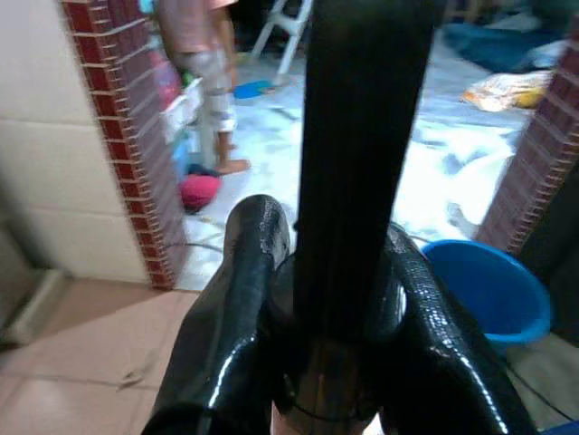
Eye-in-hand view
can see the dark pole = Yes
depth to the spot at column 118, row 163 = 780mm
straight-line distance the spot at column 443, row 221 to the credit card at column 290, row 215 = No credit card visible
